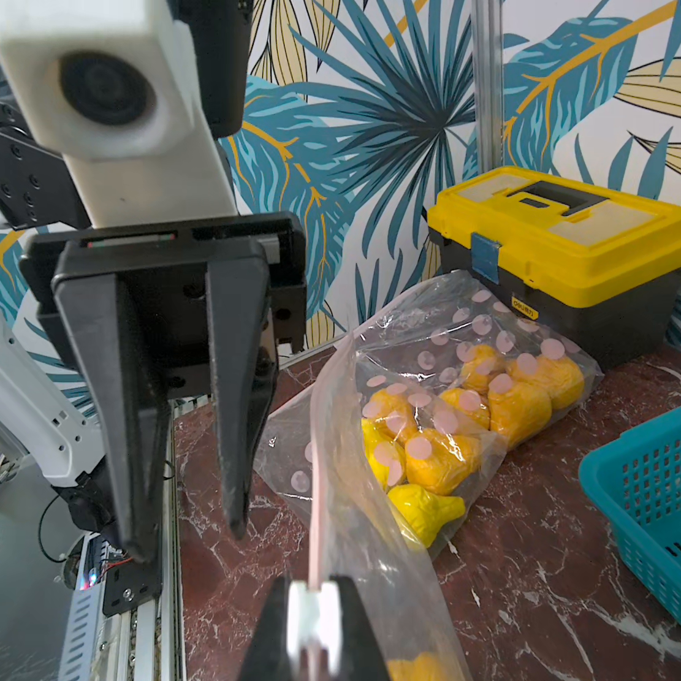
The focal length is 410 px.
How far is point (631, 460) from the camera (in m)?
0.363
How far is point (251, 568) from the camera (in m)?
0.493
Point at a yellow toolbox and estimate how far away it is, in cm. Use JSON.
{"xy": [586, 254], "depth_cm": 46.1}
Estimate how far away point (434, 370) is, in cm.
57.4
